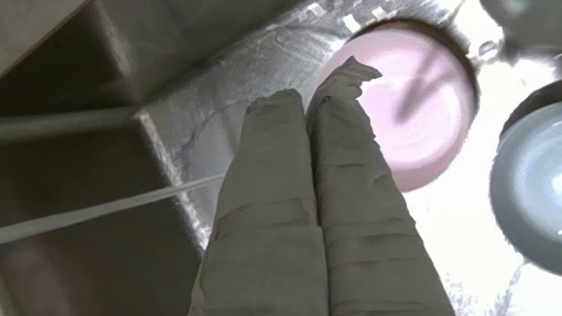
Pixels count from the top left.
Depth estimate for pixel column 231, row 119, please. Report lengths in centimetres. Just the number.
54.0

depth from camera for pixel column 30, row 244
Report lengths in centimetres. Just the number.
43.0

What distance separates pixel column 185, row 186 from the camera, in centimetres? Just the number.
57.0

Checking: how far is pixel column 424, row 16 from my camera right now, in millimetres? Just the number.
450

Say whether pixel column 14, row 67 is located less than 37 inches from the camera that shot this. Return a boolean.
true

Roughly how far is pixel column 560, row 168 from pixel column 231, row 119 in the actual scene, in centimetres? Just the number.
27.1

